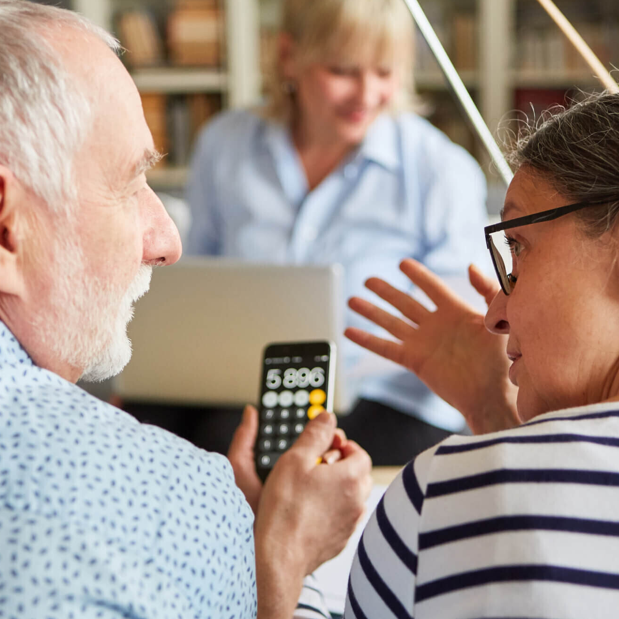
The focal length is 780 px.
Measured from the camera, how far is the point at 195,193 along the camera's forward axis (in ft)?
6.52

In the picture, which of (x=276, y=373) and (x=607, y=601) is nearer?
(x=607, y=601)

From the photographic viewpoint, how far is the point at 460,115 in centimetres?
354

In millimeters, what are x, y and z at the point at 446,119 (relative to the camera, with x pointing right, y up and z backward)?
(621, 861, -3520)

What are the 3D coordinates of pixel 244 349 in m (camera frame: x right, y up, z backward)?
(-0.11, -0.07, -1.33)

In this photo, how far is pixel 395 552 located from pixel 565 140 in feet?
1.22

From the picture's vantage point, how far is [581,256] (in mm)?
638

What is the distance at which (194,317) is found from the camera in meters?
1.34

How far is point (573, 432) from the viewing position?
0.54 m

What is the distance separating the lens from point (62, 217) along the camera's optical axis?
53 centimetres

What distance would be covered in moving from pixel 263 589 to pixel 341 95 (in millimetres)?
1331

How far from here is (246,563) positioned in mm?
548

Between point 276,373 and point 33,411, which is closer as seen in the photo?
point 33,411

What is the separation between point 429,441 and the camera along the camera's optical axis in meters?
1.45

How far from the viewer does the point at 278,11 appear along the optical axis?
3423 mm

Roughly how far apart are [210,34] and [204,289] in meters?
2.40

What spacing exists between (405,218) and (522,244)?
1106 mm

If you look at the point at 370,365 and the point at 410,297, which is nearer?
the point at 410,297

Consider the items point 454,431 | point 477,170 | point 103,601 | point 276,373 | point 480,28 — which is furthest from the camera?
point 480,28

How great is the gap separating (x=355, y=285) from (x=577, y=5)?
2.31m

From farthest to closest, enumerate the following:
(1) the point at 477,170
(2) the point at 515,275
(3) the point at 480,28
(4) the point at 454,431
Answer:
1. (3) the point at 480,28
2. (1) the point at 477,170
3. (4) the point at 454,431
4. (2) the point at 515,275

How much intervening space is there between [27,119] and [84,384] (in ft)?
5.23

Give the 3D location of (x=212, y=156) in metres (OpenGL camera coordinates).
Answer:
(-0.25, 0.39, -1.97)
